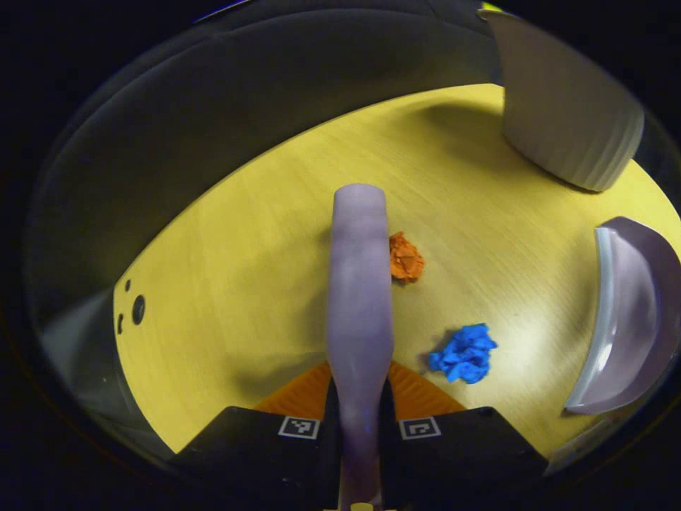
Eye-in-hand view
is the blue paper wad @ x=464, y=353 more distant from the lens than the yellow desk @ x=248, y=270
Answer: no
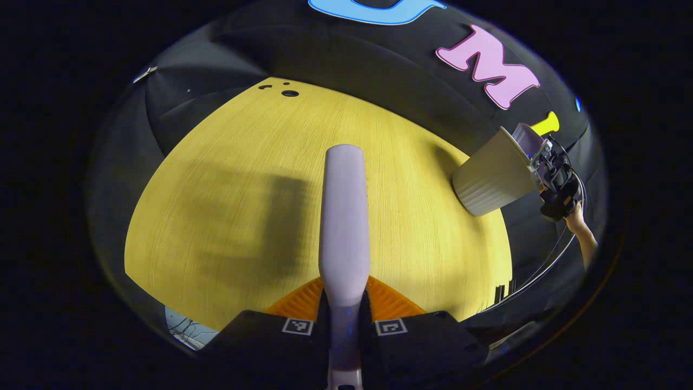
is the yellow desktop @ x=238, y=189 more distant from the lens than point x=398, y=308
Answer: yes
